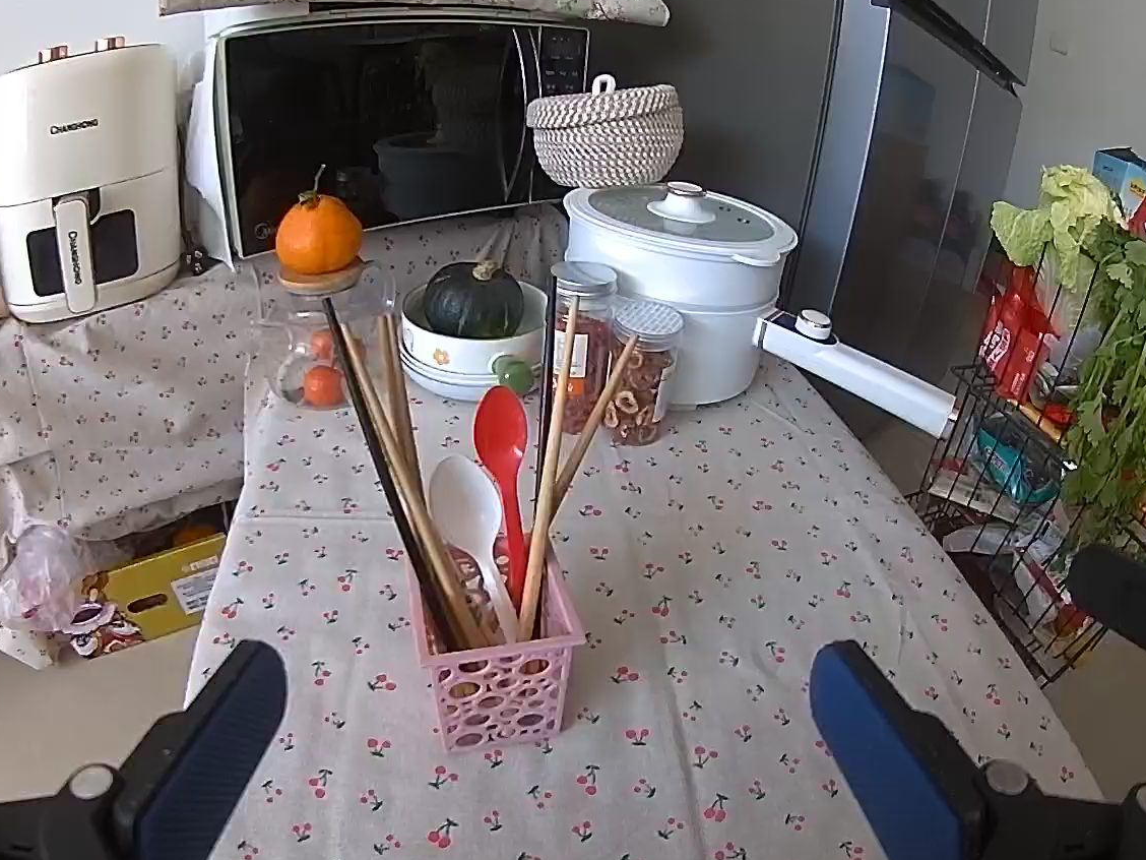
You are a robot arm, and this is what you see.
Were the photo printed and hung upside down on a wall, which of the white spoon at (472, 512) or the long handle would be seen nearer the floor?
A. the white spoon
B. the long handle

B

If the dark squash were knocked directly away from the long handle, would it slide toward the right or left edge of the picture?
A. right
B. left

B

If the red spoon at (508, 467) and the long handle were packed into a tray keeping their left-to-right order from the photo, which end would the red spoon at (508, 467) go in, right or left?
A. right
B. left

B

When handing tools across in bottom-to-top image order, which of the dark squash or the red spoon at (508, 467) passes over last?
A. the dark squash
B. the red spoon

A

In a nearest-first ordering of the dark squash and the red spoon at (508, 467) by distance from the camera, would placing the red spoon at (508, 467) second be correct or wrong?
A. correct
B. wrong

B

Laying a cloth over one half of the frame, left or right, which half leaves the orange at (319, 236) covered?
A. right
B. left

B

